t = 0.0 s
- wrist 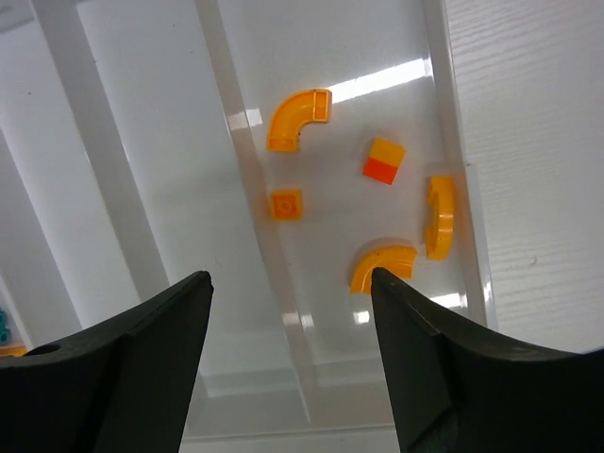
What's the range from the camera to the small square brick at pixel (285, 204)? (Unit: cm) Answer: about 20.6 cm
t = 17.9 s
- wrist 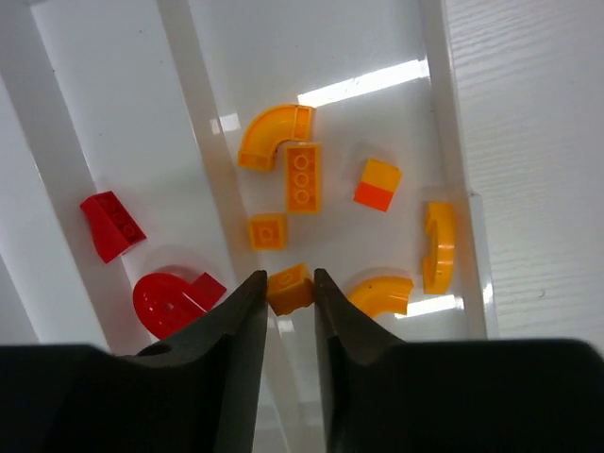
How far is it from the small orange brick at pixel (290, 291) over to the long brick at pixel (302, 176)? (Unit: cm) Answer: about 5.8 cm
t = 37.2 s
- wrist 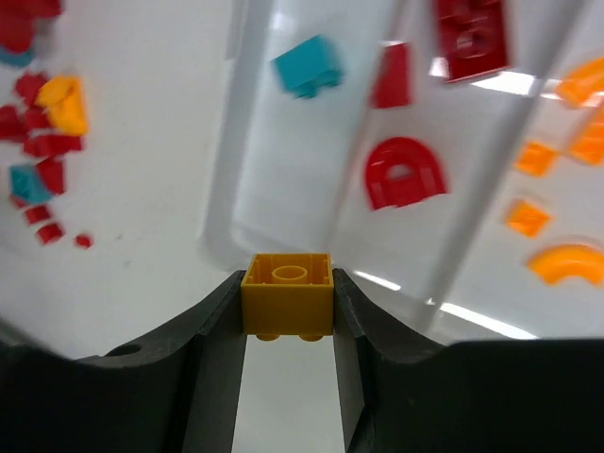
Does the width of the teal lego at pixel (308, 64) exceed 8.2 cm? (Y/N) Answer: N
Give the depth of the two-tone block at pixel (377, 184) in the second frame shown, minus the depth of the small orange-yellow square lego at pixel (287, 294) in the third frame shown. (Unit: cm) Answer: 3.9 cm
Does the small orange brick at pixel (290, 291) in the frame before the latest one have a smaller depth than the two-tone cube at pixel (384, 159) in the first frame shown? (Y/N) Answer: Y
